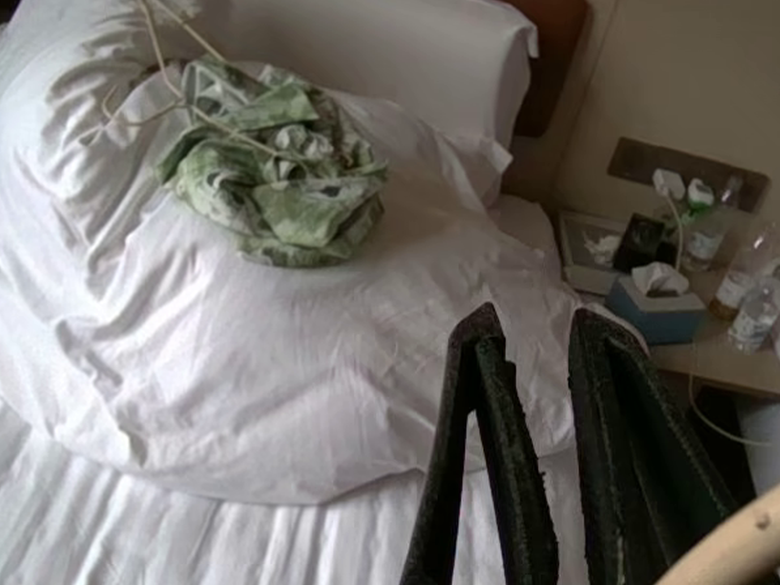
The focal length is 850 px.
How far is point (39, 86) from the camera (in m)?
0.961
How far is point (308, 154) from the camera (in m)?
0.999
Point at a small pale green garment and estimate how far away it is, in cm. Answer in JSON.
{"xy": [273, 167], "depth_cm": 97.1}
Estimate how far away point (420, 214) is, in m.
1.143
